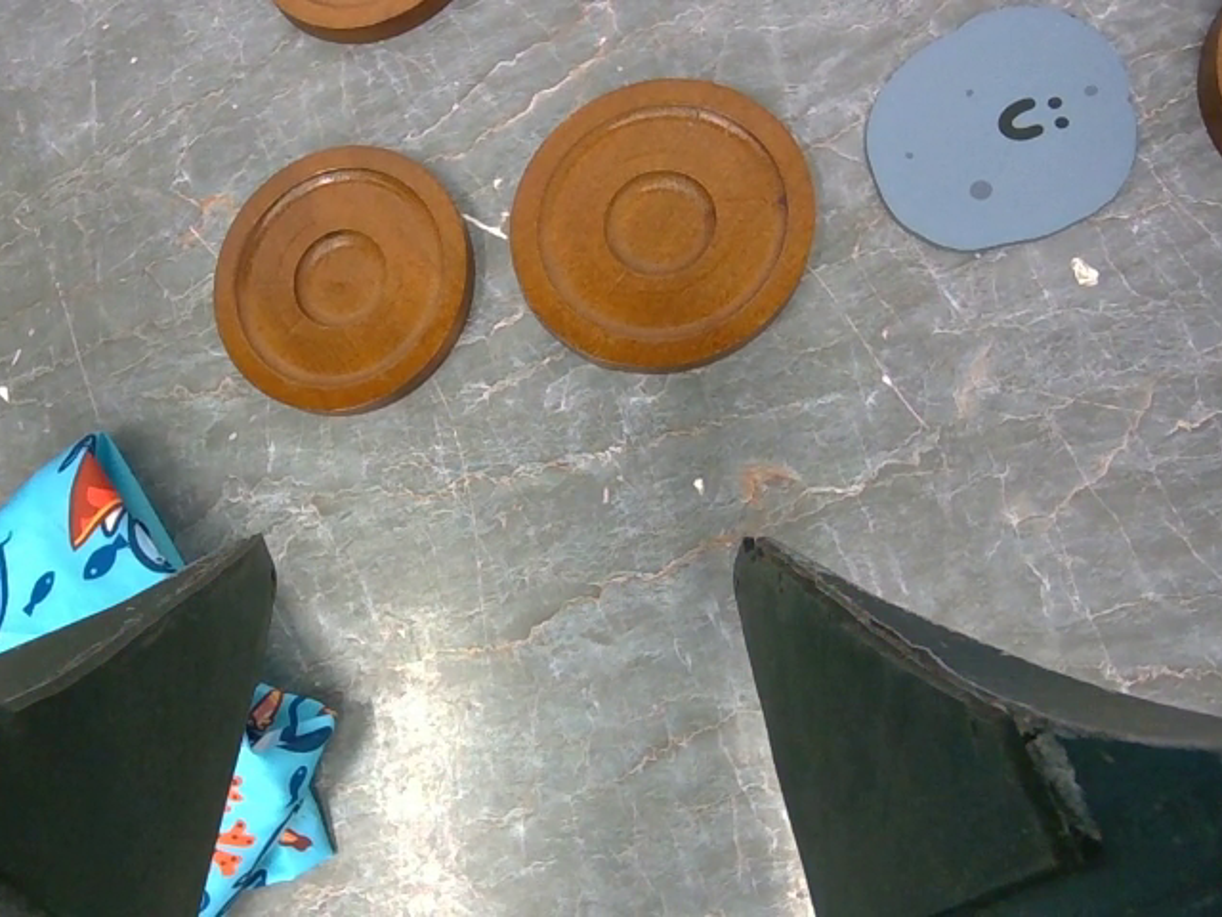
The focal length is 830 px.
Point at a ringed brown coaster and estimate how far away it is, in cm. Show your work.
Position in the image: (663, 201)
Endpoints: (510, 226), (812, 226)
Span in the image = 812 - 510 = 302 px
Actual span ≈ 10.8 cm
Distance = focal length · actual span / span in the image = 830 · 10.8 / 302 = 29.7 cm
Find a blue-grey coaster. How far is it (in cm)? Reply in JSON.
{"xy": [999, 119], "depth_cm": 28.2}
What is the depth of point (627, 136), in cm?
30.6
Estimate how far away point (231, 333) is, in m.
0.34
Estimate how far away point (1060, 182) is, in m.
0.27
